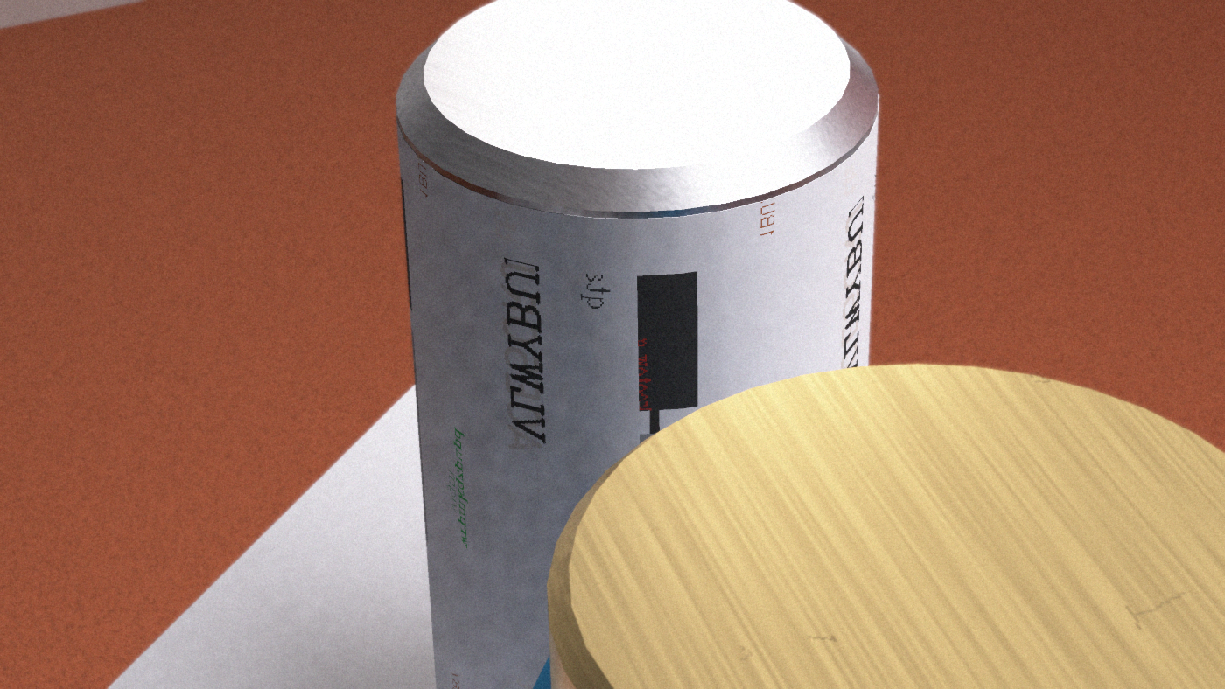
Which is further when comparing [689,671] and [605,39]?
[605,39]

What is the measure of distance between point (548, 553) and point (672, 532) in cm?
13.4

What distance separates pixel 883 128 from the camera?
329.3cm

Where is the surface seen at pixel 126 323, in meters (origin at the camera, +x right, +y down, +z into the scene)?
(-0.534, -0.023, 2.944)

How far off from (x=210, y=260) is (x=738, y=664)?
287.1 cm

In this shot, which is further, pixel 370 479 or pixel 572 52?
pixel 370 479

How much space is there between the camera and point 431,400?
37.7 centimetres

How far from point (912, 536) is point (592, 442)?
0.407ft

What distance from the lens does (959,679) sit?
0.222 m

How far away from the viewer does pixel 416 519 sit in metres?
0.483

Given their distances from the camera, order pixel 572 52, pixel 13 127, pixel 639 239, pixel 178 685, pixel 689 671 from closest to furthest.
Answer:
pixel 689 671 → pixel 639 239 → pixel 572 52 → pixel 178 685 → pixel 13 127

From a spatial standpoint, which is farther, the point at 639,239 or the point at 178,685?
the point at 178,685

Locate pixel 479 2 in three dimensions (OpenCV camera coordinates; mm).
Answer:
(-180, -462, 3615)

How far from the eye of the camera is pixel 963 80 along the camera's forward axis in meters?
3.395

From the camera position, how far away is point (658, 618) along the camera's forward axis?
22.9 centimetres

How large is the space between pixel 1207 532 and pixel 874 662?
0.035m

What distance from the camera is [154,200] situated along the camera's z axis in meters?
3.174

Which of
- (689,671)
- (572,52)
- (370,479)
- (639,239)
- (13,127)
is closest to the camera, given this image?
(689,671)

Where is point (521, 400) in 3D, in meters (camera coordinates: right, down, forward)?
(-0.012, 0.007, 0.360)

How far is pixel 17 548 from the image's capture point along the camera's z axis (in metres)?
2.602

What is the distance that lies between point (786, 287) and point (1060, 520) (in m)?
0.116

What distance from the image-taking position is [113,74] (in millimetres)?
3453
